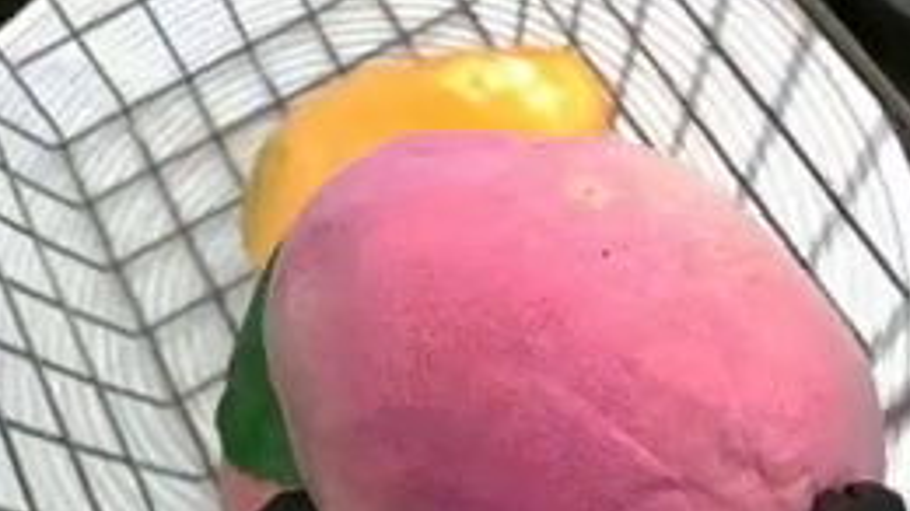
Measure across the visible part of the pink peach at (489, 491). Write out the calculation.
True size ≈ 4.6 cm
Endpoints: (309, 491), (824, 491)
Apparent size = 824 - 309 = 515 px
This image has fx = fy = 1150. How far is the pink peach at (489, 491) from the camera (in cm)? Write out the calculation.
Depth = focal length · true size / apparent size = 1150 · 4.6 / 515 = 10.3 cm
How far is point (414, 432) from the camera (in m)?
0.099
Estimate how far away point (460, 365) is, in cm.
10.0
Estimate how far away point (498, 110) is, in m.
0.335
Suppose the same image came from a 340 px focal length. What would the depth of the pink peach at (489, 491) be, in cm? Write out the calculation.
Depth = focal length · true size / apparent size = 340 · 4.6 / 515 = 3.0 cm
